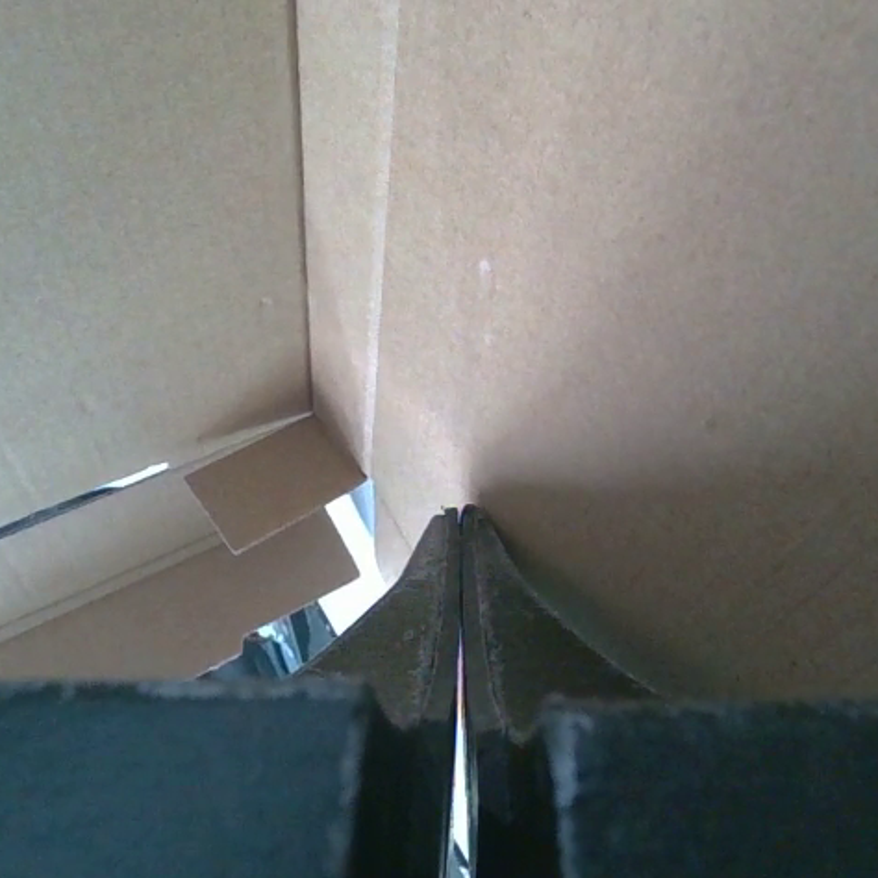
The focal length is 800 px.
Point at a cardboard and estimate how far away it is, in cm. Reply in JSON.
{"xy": [293, 471], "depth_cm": 22.3}
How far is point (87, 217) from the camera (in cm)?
15.4
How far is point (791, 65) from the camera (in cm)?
6.6
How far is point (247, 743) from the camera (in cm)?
3.2
